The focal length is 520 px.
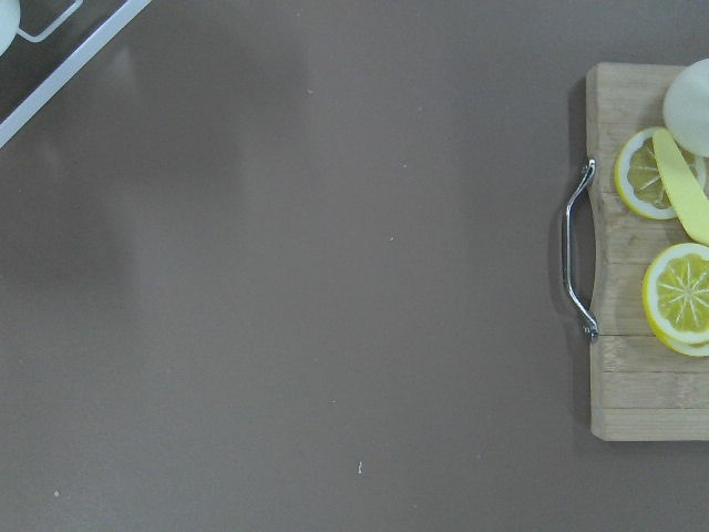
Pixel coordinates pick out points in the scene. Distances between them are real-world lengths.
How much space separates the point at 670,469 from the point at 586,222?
16.6cm

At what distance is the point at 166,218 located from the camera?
1.074 ft

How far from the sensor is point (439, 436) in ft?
1.064

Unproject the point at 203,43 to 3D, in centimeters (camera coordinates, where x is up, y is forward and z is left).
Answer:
(14.7, 33.6, 9.9)

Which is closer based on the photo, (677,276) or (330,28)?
(677,276)

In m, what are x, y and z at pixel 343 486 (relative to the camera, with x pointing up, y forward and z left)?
(-0.135, 0.320, 0.007)

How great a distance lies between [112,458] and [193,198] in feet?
0.551

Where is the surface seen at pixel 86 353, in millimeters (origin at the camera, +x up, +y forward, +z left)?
(-52, 320, 167)

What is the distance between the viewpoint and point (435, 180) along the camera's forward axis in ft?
1.099

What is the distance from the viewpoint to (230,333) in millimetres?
324

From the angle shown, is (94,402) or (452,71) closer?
(94,402)

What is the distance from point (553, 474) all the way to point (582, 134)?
221 millimetres

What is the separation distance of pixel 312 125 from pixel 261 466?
0.714ft

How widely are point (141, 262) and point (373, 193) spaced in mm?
154

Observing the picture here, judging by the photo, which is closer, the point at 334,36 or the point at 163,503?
the point at 163,503

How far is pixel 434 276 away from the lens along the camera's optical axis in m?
0.331

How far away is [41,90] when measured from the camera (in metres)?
0.325

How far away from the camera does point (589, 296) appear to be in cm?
33.3

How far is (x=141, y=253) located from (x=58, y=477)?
0.478 feet

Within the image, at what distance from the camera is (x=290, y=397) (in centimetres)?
32.3

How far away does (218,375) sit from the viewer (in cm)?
32.2
